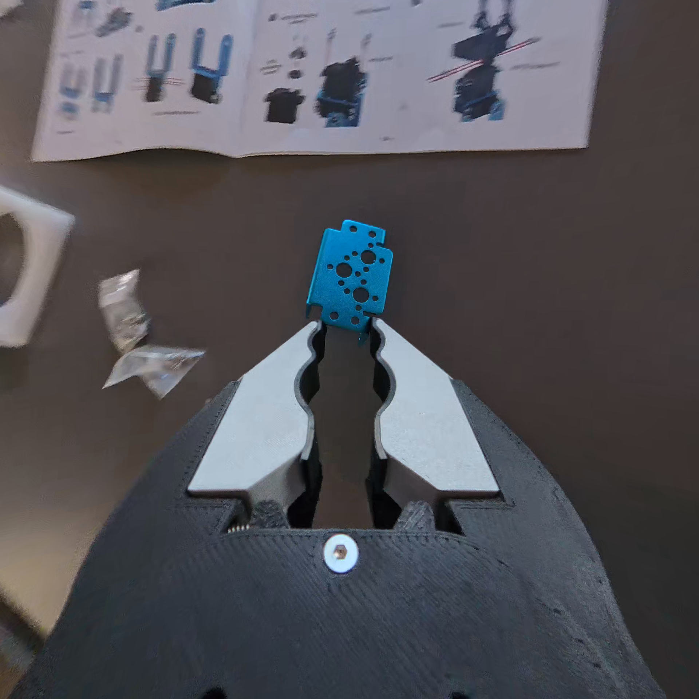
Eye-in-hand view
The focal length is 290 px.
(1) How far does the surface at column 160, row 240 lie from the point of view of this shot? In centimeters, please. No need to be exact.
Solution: Roughly 22 cm from the viewpoint.
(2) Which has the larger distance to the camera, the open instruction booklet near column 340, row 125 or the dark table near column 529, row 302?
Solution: The open instruction booklet, it's more distant.
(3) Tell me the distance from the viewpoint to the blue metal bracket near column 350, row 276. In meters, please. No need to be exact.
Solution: About 0.15 m from the camera.
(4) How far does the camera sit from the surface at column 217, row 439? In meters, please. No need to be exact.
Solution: That's 0.08 m.
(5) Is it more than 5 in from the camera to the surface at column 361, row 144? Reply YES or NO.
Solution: YES.
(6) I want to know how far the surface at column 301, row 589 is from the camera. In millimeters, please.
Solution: Close to 46 mm.
